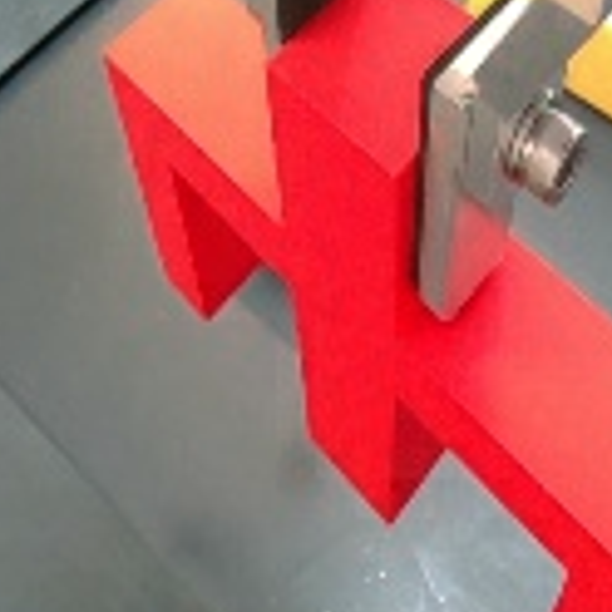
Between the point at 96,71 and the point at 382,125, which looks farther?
the point at 96,71

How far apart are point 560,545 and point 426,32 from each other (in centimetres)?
7.1

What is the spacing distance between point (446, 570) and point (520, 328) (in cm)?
26.8

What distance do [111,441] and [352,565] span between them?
0.479 ft

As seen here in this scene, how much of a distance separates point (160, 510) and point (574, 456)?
317 mm

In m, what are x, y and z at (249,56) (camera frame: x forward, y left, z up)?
(0.181, 0.013, 0.043)

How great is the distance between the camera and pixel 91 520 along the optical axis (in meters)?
0.389

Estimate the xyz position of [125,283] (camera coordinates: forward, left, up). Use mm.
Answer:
(481, 110, 10)

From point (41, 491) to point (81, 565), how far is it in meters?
0.044

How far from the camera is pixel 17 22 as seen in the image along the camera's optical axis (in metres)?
0.568

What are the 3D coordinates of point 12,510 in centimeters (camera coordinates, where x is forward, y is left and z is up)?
(36.8, 13.9, -7.4)

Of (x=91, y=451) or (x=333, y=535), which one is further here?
(x=91, y=451)

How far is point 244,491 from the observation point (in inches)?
16.32

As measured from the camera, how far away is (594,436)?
0.130 metres

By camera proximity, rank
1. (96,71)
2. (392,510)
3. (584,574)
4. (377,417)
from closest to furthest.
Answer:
(584,574) < (377,417) < (392,510) < (96,71)

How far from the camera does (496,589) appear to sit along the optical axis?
38.0 centimetres

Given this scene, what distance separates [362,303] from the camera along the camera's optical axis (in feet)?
0.478

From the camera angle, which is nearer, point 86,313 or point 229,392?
point 229,392

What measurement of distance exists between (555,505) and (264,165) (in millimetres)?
80

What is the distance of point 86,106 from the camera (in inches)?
21.75

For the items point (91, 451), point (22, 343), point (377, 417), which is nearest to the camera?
point (377, 417)

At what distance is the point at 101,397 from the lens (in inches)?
17.57

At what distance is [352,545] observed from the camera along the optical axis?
0.397 metres
